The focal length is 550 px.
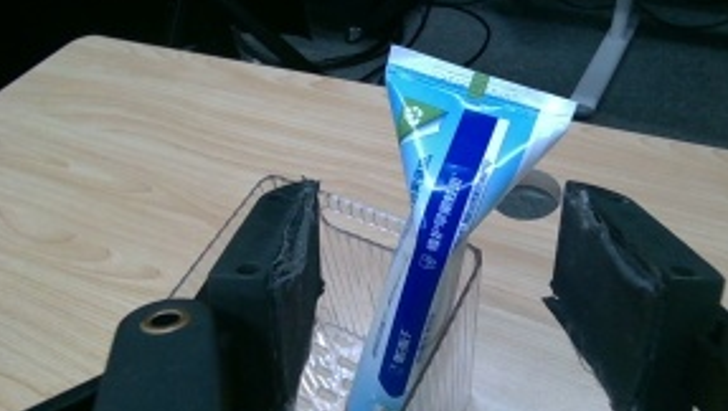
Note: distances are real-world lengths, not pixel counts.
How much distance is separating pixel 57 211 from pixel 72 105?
15.1 centimetres

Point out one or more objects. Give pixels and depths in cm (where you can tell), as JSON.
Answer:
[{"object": "clear plastic container", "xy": [455, 346]}, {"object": "dark round grommet", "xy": [531, 199], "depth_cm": 37.4}]

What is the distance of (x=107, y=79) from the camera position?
0.573 meters

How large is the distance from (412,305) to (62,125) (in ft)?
1.545

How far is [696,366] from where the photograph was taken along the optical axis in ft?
0.235

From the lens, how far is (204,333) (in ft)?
0.221

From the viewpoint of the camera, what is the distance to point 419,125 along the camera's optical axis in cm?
17.0

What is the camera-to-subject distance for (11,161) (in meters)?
0.502

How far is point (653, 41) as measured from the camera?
1491 mm

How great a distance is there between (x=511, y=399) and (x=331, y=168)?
0.718ft

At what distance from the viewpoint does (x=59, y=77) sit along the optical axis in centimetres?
59.1

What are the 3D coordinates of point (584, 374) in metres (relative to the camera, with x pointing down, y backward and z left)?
(0.089, -0.283, -0.116)

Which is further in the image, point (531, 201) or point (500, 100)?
point (531, 201)

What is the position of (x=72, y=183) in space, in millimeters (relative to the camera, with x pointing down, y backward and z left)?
(-18, -465, 239)

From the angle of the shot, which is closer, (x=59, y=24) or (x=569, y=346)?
(x=569, y=346)

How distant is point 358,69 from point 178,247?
1330 millimetres

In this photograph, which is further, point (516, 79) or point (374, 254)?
point (516, 79)

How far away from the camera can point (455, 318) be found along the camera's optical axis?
0.196 metres
